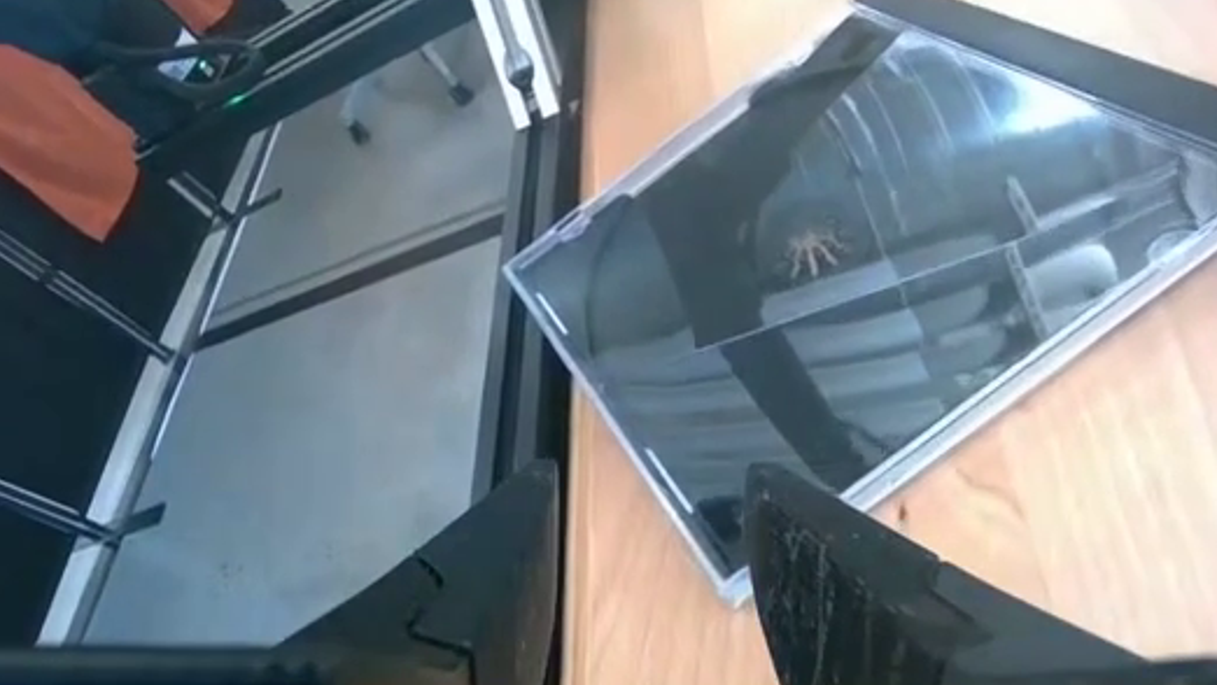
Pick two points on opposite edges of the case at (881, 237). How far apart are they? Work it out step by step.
True size: about 15.2 cm
Endpoints: (619, 432), (1125, 58)
Apparent size = sqrt((1125 - 619)^2 + (432 - 58)^2) = 629 px
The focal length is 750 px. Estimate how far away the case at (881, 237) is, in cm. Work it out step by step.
Distance from the camera = focal length * true size / apparent size = 750 * 15.2 / 629 = 18.1 cm
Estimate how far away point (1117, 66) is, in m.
0.18
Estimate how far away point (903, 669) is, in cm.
6.7
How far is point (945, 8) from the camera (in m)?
0.22
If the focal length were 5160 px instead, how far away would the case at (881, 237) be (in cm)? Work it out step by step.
Distance from the camera = focal length * true size / apparent size = 5160 * 15.2 / 629 = 124.7 cm
